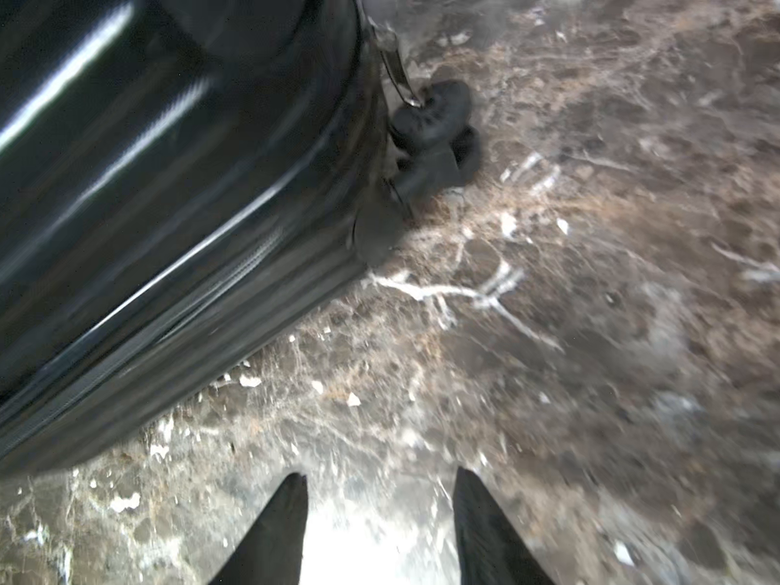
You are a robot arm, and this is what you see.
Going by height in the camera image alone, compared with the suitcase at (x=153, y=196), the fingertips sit lower.
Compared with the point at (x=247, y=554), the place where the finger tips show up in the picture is higher.
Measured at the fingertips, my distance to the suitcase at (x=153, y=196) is 0.11 meters.
